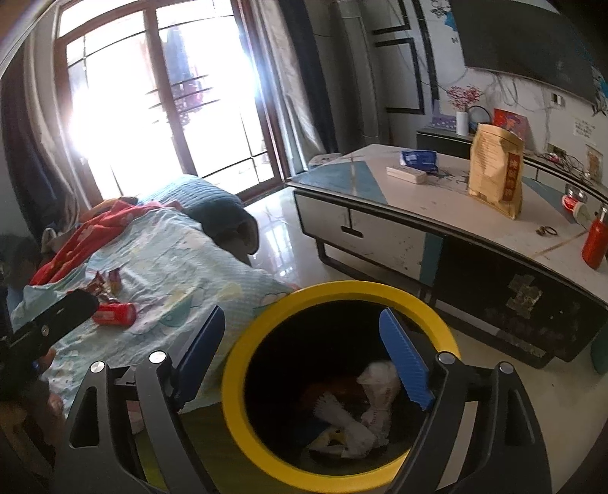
### Work out how far the spot at 432,405 is from the spot at 251,182. (Unit: m) No need to be exact.
2.2

### Find the distance between the spot at 280,153 and the camera. (Unit: m) No need to be exact.
2.1

### I want the one farther from the camera, the spot at 432,405 or the spot at 339,407.
spot at 339,407

### What's the z-distance of the spot at 251,182 from the camera, in m? No need to be exact.
2.1

### How far does the spot at 280,153 sit from the spot at 392,137, in m? No need to be exact.
1.2

### How far away from the viewer does the spot at 396,136 sit, in m? No need to be exact.
2.1

